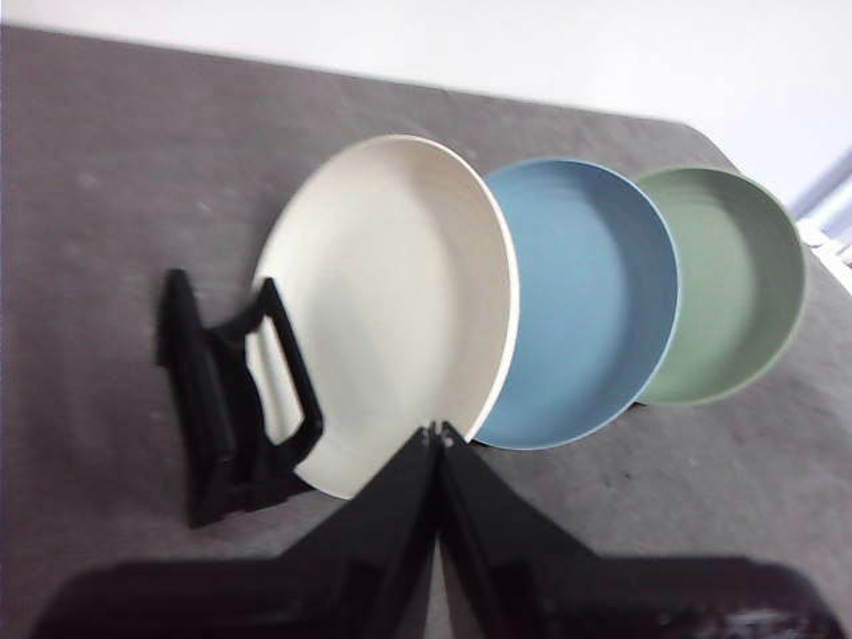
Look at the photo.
Prompt: Would you need to add to the blue plate at [593, 240]'s x-coordinate to reach the centre's x?
Response: no

Prompt: Is less or more of the blue plate at [593, 240] found on the photo's right half than on its left half?
Response: more

